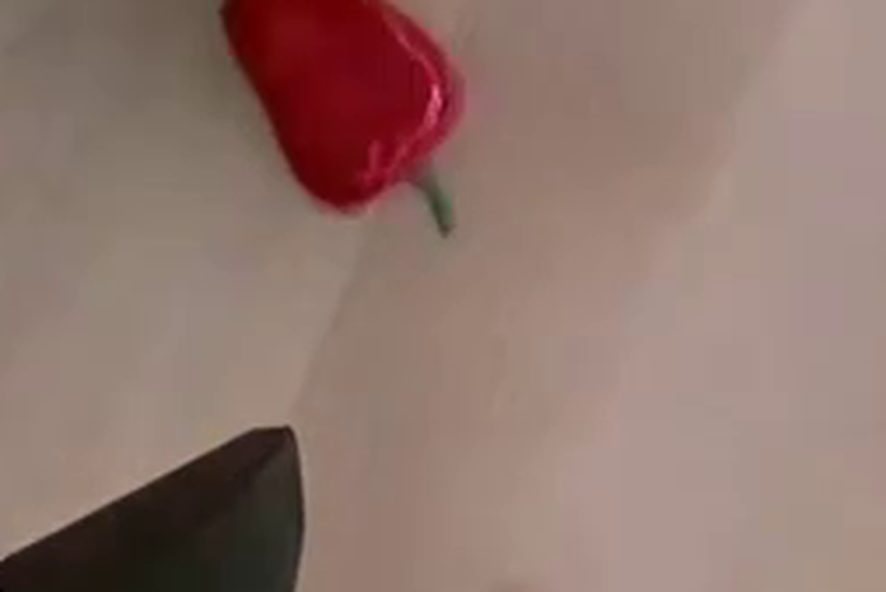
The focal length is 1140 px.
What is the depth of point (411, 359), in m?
0.197
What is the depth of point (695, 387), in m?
0.205
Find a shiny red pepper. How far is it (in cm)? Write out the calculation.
Location: (348, 68)
Edges: (278, 133), (442, 53)
Size in the image = sqrt((442 - 278)^2 + (133 - 53)^2) = 182 px
Actual size: about 2.6 cm
Distance from the camera = focal length * actual size / size in the image = 1140 * 2.6 / 182 = 16.3 cm
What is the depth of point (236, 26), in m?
0.161
